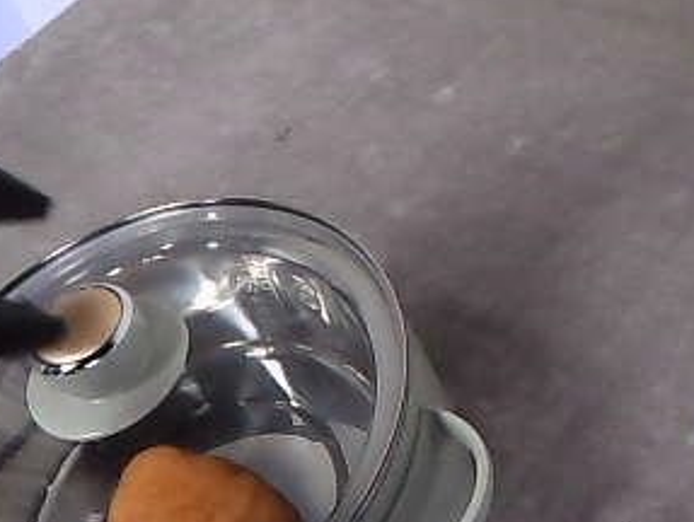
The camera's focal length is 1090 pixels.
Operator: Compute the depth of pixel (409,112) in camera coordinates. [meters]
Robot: 0.749 m
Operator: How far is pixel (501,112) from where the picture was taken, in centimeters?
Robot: 72.1 cm
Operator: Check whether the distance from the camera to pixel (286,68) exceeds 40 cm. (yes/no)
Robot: Yes
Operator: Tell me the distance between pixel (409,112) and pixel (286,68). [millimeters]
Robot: 127 mm
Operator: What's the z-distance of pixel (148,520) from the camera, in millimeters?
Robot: 467 mm
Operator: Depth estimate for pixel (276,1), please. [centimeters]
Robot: 89.6 cm
